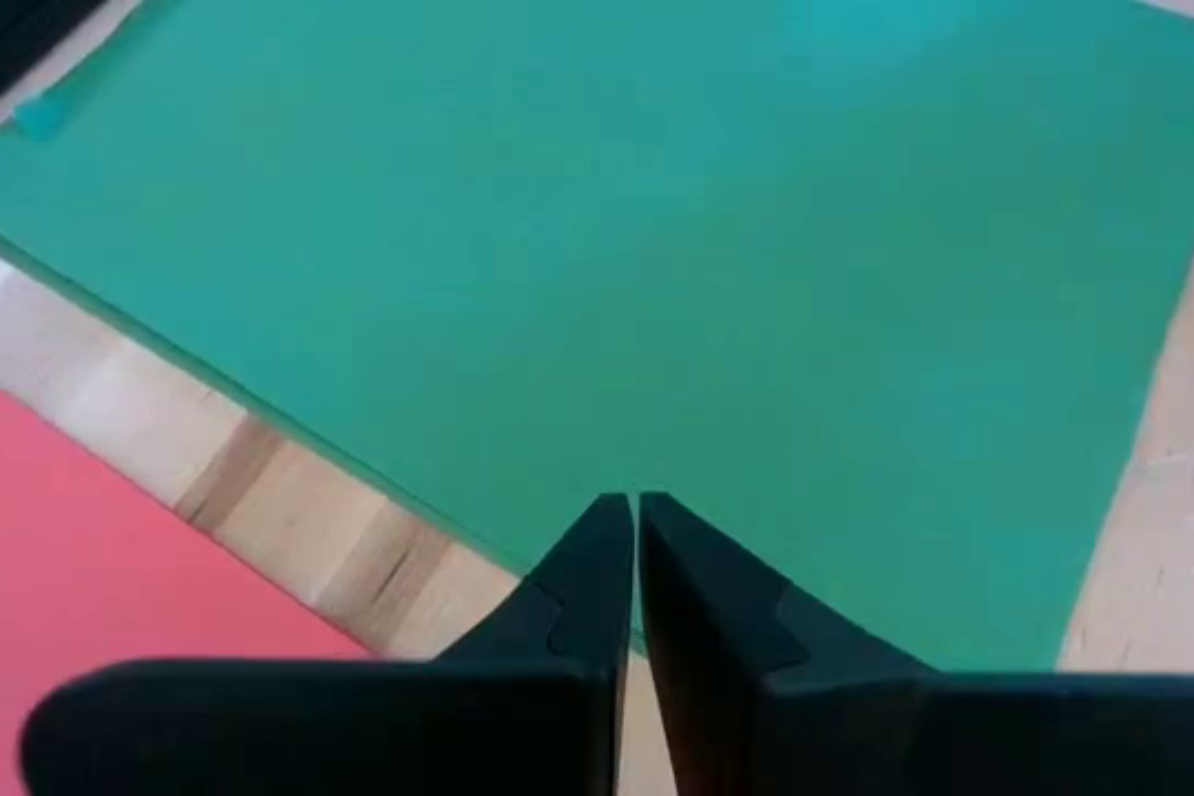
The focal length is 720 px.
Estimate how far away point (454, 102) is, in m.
0.219
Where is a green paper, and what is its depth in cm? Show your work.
Position in the image: (744, 244)
Endpoints: (32, 106), (1156, 360)
Size in the image = √((1156 − 32)² + (360 − 106)²) = 1152 px
True size ≈ 33.3 cm
Depth = focal length × true size ÷ size in the image = 720 × 33.3 ÷ 1152 = 20.8 cm
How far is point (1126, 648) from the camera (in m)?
0.151
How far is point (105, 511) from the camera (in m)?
0.175
